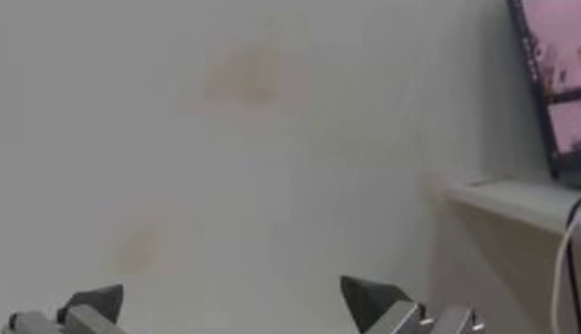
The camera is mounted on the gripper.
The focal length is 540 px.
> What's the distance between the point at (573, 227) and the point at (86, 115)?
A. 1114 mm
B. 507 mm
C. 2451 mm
B
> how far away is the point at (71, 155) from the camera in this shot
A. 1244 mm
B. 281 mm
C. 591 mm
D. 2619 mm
C
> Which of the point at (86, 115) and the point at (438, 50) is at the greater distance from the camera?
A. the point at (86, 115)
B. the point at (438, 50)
B
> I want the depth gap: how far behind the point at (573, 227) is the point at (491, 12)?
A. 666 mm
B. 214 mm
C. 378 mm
B
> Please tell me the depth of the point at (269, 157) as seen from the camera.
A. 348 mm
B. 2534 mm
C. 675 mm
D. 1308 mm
C
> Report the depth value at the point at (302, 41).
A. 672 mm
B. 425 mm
A
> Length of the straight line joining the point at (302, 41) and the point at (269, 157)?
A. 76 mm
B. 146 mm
B
